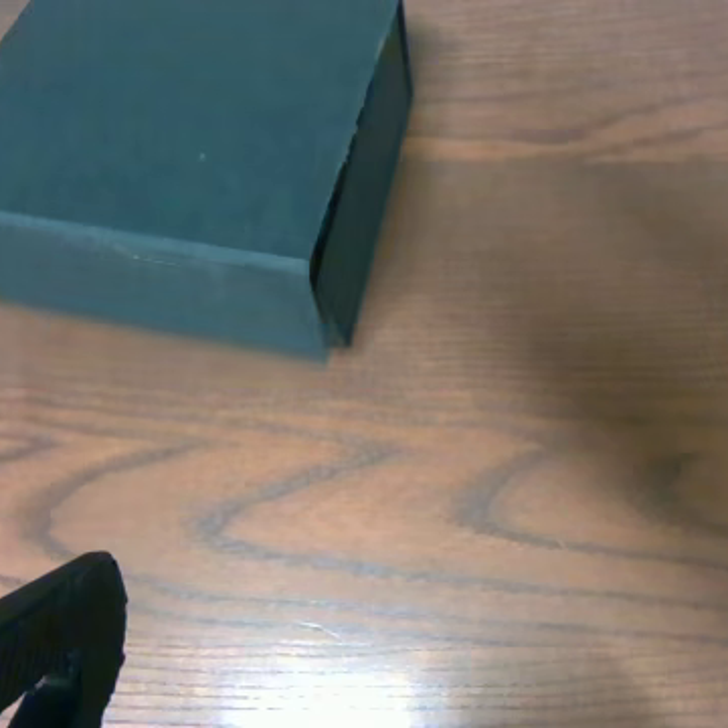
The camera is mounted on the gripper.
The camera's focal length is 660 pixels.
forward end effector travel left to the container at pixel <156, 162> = 9.6 in.
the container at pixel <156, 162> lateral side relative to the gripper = Left.
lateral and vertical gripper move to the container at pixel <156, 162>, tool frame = 5.2 in left, then 1.1 in up.
